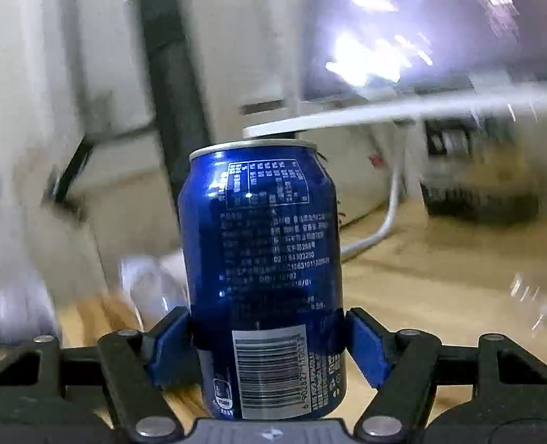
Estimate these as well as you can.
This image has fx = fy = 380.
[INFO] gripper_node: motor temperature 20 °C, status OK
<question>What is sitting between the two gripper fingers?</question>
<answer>A blue drink can is between the gripper fingers.</answer>
<question>distance camera the spot at pixel [136, 12]
Tell me briefly.</question>
<answer>Roughly 49.9 centimeters.</answer>
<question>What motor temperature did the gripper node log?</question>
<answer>The gripper node logged a motor temperature of 20 °C.</answer>
<question>Estimate how far from the lens the blue can near [262, 283] is. Tell me briefly.</question>
<answer>I'd say 10.5 centimeters.</answer>
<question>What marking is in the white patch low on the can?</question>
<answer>A barcode of dark stripes</answer>
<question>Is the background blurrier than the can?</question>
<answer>Yes, it's out of focus.</answer>
